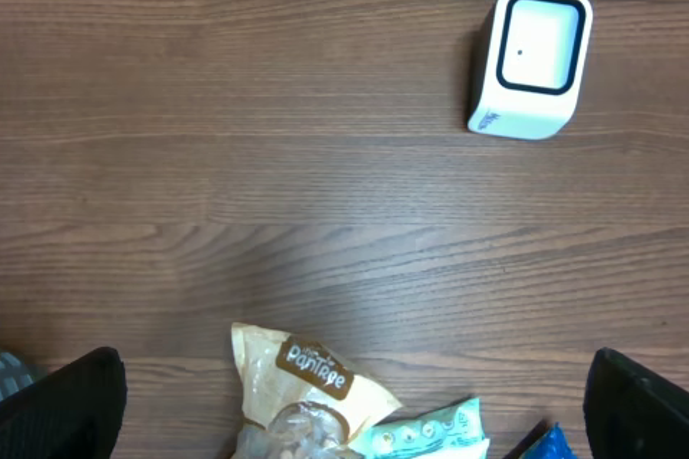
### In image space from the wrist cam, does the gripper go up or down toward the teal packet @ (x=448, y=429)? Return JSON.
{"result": "down"}

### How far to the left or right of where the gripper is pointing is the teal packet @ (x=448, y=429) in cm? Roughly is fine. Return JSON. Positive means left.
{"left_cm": -9}

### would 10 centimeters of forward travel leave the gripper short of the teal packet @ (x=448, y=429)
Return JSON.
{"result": true}

